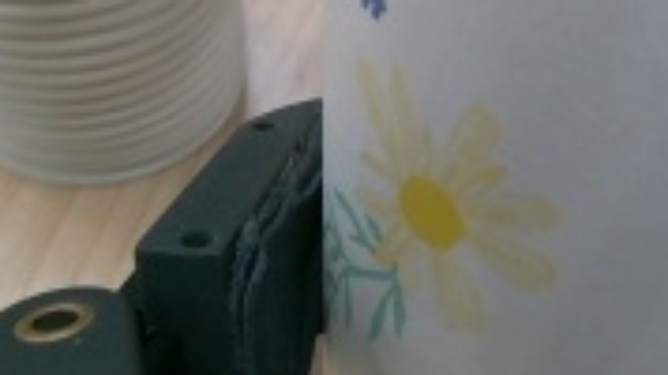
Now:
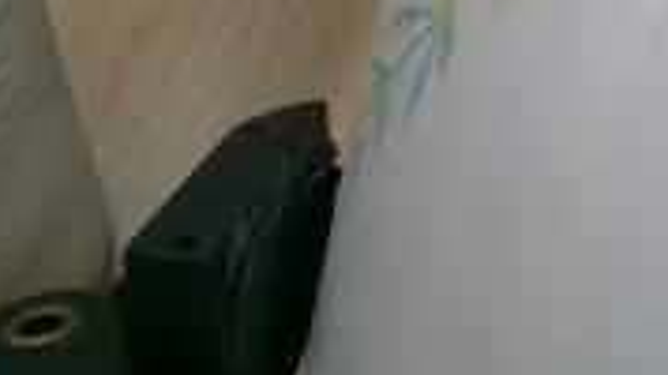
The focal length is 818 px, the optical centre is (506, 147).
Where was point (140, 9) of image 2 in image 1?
out of view
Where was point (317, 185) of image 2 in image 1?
on the gripper
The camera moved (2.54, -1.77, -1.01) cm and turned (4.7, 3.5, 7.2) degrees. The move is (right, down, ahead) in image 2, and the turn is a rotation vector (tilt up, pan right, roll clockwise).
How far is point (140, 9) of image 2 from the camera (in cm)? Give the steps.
Same point in image 1: out of view, so can't triangulate
Depth ~ 28.2 cm
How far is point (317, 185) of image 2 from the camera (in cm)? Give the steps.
Same point in image 1: it moves with the camera, so can't triangulate
Depth ~ 8.1 cm
